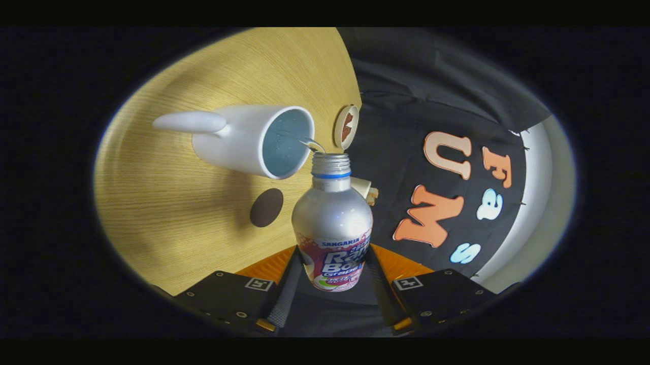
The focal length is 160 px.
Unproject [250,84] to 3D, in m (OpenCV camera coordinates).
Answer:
(-0.115, -0.167, 0.170)

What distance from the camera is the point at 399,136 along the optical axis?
748mm

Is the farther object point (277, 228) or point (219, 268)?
point (277, 228)

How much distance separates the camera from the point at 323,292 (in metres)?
0.736

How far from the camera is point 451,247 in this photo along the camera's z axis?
636 millimetres

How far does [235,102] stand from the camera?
6.50 inches

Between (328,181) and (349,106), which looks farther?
(349,106)

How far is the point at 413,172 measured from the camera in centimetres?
73.1

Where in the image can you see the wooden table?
(167, 203)

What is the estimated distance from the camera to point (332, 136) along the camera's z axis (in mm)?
539

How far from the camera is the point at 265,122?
4.26 inches

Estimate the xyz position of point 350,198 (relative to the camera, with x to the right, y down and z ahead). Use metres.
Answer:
(0.014, 0.011, 0.112)

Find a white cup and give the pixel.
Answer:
(244, 139)

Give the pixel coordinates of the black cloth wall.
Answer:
(431, 101)

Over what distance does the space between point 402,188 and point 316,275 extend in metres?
0.721

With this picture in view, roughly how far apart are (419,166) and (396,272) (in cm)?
77.5

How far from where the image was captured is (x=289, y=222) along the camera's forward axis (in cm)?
44.1

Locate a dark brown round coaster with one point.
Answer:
(266, 207)

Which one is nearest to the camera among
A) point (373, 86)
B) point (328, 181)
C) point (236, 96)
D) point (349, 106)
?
point (328, 181)

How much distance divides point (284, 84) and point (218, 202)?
254 mm

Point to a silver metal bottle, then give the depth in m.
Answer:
(331, 213), 0.105 m

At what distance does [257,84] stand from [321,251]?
0.262 meters
